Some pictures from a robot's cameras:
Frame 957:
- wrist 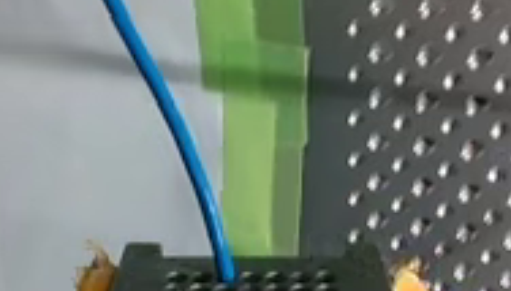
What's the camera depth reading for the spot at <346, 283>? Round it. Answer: 12 cm or so.
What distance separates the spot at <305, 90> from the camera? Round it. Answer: That's 36 cm.
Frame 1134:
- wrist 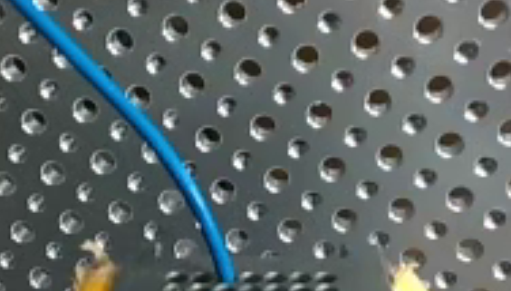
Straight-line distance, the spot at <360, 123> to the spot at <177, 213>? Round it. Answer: That's roughly 7 cm.
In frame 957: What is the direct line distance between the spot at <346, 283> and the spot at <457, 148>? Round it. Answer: 24 cm
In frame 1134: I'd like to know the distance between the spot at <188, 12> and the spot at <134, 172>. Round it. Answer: 6 cm
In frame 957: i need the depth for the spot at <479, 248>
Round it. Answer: Its depth is about 36 cm.
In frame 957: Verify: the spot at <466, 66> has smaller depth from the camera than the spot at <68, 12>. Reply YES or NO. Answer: YES.
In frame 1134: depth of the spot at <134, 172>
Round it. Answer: Around 29 cm.
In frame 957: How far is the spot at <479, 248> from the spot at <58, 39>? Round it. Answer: I'd say 22 cm.
